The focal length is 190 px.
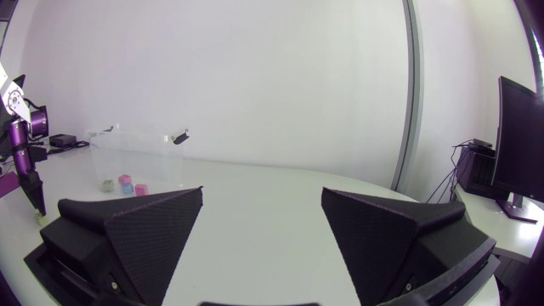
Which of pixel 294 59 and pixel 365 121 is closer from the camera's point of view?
pixel 294 59

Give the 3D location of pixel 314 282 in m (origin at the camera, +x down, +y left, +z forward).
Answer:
(0.220, -0.080, 0.240)

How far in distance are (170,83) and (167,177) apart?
0.500 meters

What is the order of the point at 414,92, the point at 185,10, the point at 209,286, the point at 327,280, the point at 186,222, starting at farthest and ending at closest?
the point at 185,10 → the point at 414,92 → the point at 327,280 → the point at 209,286 → the point at 186,222

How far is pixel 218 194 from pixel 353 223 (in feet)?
1.621

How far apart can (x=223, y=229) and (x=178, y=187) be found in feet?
0.627

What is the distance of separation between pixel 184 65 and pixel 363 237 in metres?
0.860

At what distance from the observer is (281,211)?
0.464 metres

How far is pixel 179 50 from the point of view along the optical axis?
71.9 cm

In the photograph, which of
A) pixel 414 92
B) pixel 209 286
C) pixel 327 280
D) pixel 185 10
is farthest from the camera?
pixel 185 10

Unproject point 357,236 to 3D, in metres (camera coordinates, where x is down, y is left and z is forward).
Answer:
(0.039, -0.038, 0.066)

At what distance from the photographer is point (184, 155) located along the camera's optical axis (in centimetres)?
81.5

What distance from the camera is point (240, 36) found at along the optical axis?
28.17 inches

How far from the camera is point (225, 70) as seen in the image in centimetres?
74.4

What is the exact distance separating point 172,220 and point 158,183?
1.344 feet

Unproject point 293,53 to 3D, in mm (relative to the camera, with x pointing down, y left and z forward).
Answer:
(-369, -121, 734)

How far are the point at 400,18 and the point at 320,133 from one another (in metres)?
0.816

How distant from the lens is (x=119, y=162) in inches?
15.28

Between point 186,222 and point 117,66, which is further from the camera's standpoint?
point 117,66

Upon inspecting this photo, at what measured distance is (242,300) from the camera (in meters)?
0.202

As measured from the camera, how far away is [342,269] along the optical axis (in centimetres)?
26.3

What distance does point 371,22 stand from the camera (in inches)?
27.39

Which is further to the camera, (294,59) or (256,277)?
(294,59)
